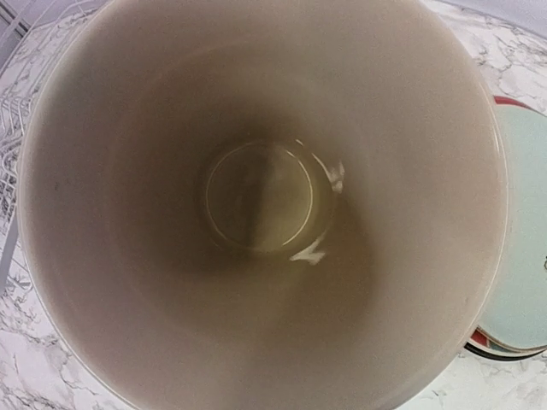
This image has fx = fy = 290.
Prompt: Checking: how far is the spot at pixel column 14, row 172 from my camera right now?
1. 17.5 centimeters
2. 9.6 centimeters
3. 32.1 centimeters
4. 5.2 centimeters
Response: 3

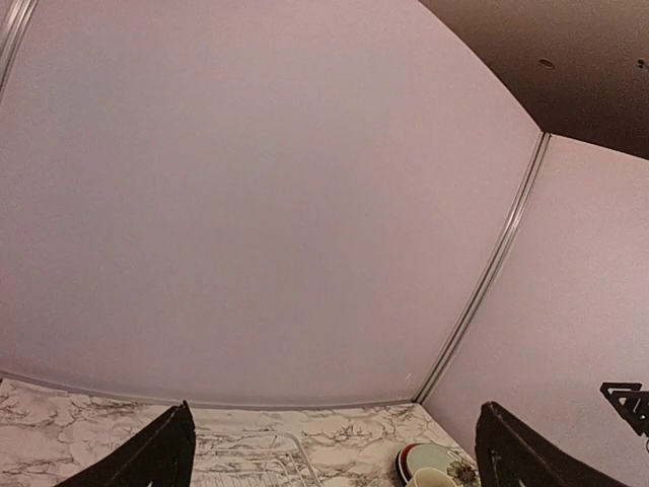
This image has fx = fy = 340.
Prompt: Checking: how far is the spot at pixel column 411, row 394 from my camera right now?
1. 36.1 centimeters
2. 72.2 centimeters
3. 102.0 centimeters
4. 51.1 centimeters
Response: 3

